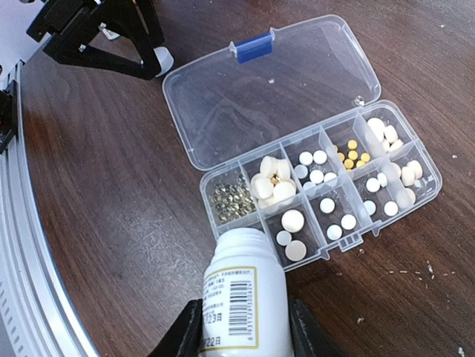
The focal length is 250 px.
If someone denied that the tiny pale pill at [295, 251] is farther from the camera than the white bottle at [245, 289], would they be wrong or right? wrong
Stretching a string straight from the camera to each, which of the white bottle at [245, 289] or the tiny pale pill at [295, 251] needs less string? the white bottle
Printing this photo line by line beginning at the top, would the tiny pale pill at [295, 251] start printing later than the blue latch? yes
Using top-left origin pixel coordinates, which of the blue latch or the tiny pale pill at [295, 251] has the maximum vertical coordinate? the tiny pale pill
